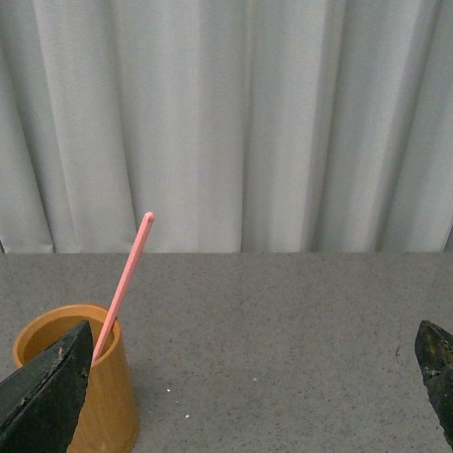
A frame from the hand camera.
Question: Along the approach axis only, how far from the fingertips to the chopstick at (x=127, y=280)? (Unit: inches)
Answer: 7.0 in

Question: Should the hand be moved left or right to match up with the chopstick at (x=127, y=280)?
Answer: Left

Question: Do we move right or left to line up with the holder at (x=101, y=397)?
Answer: Left

Question: Find the gripper-frame vertical offset from the pointing axis to the holder at (x=101, y=397). (Unit: inches)
Answer: Down by 7.3 in

